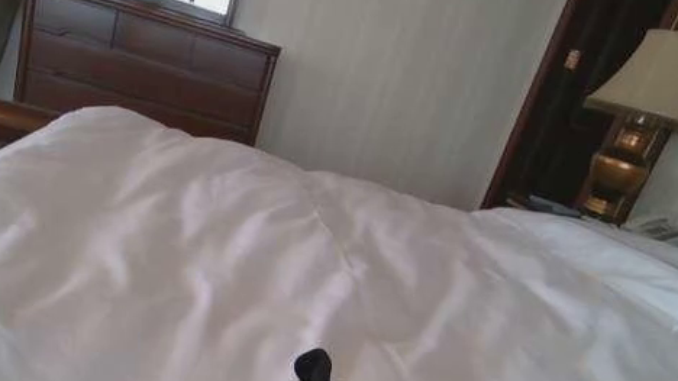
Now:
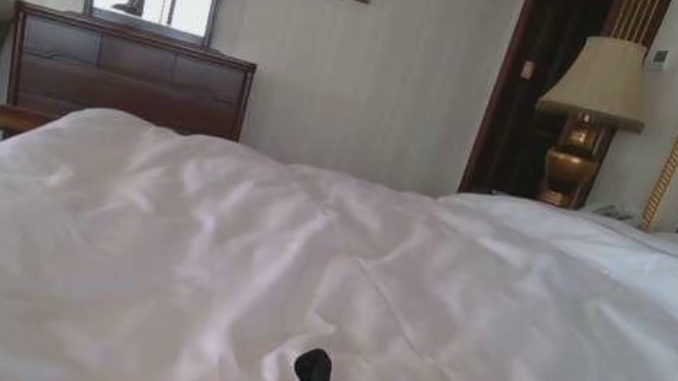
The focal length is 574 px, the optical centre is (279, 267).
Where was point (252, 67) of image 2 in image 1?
[276, 50]
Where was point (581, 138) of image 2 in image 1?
[632, 141]
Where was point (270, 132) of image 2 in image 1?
[292, 118]
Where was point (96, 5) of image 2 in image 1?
out of view
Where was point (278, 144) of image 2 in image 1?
[301, 131]
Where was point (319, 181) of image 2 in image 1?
[344, 200]
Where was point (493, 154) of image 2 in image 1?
[529, 149]
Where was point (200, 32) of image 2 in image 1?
[223, 10]
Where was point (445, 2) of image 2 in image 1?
out of view
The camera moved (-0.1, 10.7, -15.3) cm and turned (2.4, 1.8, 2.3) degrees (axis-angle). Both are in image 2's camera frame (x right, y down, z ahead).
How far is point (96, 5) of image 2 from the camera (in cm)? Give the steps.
Match in image 1: out of view, so can't triangulate
Depth: about 306.4 cm
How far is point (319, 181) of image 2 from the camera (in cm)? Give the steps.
Match in image 1: (344, 200)
Lens distortion: small
With the camera's turn undone = (344, 200) rotated by (-2.4, -1.8, -2.3) degrees = (323, 222)
Parallax in y = 222 - 181 = 41 px
Pixels from centre = 222 - 267 = -45 px
Depth = (focal length * move down - pixels from centre * move ahead) / parallax = (574 * 10.7 - (-45) * (-15.3)) / 41 = (6141.8 - 688.5) / 41 = 5453.3 / 41 = 133.0 cm
